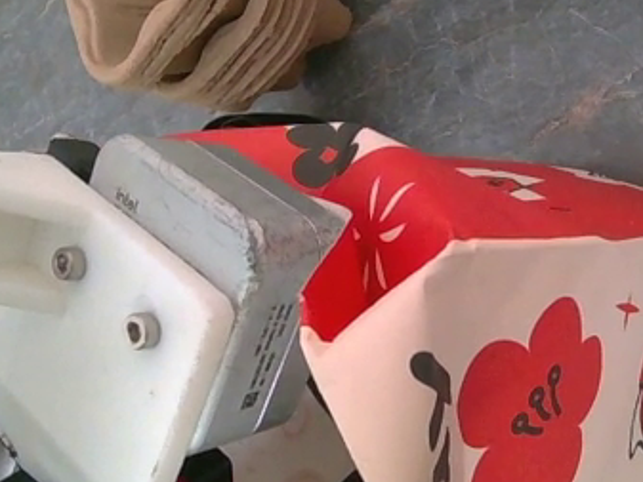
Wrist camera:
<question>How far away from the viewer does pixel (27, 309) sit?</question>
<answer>13.0 cm</answer>
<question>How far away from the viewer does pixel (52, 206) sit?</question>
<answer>12.3 cm</answer>
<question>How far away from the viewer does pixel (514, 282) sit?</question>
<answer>10.7 cm</answer>
